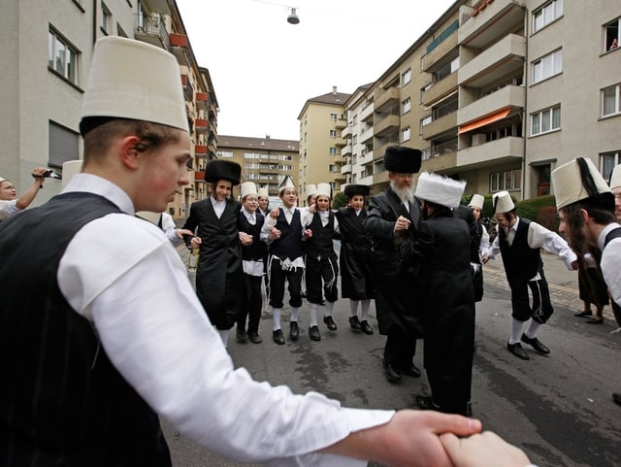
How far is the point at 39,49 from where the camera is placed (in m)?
10.8

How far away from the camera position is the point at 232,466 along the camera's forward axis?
2.66 meters

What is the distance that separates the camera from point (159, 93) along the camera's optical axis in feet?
3.50

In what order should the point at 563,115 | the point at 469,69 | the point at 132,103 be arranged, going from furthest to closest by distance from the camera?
1. the point at 469,69
2. the point at 563,115
3. the point at 132,103

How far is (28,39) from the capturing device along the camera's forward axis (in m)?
10.3

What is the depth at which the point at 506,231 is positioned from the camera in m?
4.92

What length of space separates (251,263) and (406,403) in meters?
2.78

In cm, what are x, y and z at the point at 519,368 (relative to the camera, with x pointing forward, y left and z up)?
(436, -251, -162)

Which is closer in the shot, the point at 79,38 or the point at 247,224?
the point at 247,224

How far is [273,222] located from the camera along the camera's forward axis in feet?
18.5

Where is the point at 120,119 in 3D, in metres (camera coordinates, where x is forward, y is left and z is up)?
(1.00, 0.52, 0.31)

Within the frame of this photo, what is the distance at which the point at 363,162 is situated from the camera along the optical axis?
166 ft

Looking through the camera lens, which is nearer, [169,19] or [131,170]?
[131,170]

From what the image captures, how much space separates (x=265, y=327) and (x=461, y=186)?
12.9 feet

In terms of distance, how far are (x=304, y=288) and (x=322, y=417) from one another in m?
8.61

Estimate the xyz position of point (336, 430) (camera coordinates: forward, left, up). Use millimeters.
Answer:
(750, -53, -407)

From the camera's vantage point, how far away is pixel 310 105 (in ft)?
227

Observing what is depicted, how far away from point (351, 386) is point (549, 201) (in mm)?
17346

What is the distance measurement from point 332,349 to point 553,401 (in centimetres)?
255

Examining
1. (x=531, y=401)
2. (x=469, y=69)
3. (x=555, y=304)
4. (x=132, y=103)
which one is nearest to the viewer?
(x=132, y=103)

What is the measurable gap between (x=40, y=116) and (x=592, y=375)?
14236mm

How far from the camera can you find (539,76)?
68.7ft

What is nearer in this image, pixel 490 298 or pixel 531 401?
pixel 531 401
